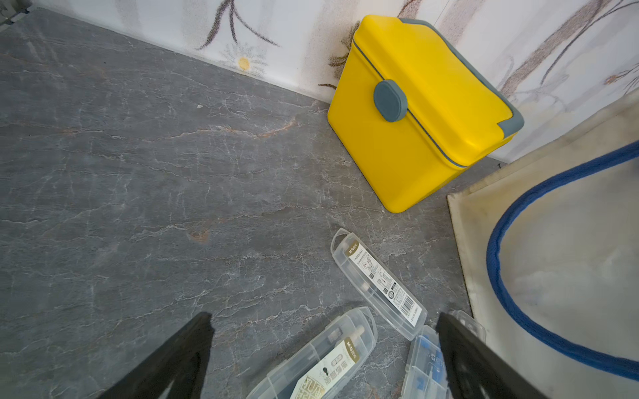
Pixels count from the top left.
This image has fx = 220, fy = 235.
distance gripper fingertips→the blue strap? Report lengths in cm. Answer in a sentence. Distance from the claw tips to the blue strap is estimated at 27.0 centimetres.
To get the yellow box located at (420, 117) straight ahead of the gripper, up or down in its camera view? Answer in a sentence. In the gripper's camera frame, the direction toward the yellow box is up.
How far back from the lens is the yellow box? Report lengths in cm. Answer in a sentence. The distance from the camera to the yellow box is 23.9 centimetres.
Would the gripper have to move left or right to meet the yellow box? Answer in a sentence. From the hand's current position, the yellow box is to the right.
